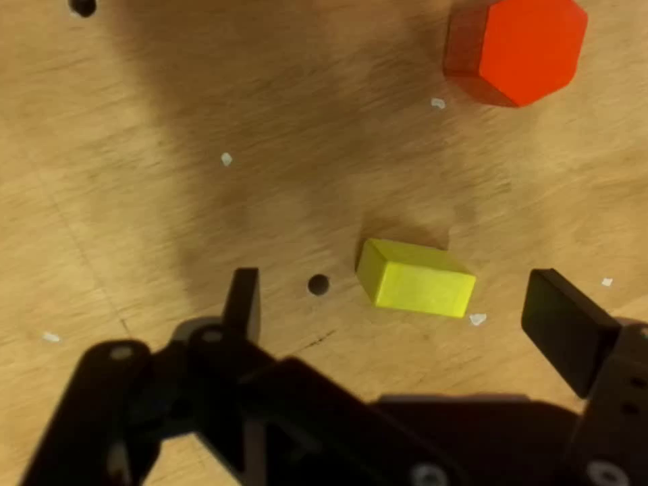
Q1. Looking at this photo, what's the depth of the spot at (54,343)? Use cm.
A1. 19.8 cm

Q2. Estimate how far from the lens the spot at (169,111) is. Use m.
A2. 0.177 m

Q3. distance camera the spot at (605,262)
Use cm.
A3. 23.0 cm

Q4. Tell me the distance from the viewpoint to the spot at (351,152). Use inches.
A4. 7.6 in

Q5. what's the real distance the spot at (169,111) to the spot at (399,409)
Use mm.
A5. 136 mm

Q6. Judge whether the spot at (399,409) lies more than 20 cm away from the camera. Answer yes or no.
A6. no

